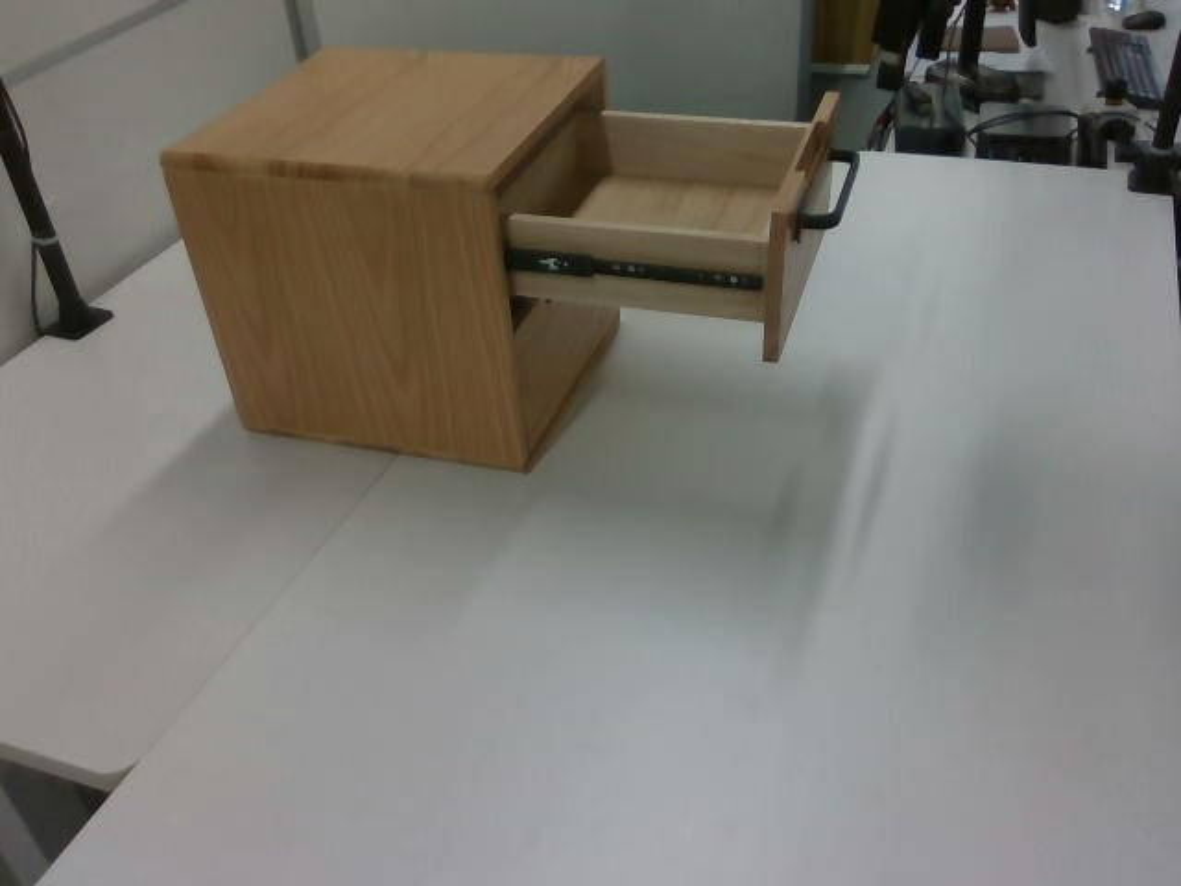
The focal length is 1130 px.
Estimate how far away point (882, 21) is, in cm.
95.9
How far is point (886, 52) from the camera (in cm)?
98.2
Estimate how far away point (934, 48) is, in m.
1.058
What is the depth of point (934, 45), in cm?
105.6
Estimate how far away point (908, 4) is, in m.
0.939
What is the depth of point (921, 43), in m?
1.062
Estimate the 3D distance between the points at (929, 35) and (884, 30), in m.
0.100
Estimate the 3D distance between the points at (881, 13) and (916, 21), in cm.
3.7
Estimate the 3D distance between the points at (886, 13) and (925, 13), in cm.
4.2
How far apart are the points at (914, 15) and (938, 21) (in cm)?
8.9
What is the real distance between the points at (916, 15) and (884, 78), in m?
0.057
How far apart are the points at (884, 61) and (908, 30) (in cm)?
3.2
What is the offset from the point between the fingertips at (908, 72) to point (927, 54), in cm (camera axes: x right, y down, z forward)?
2.5, -2.6, 2.5
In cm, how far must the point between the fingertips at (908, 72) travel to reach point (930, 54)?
4.4
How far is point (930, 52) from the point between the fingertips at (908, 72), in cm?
4.4
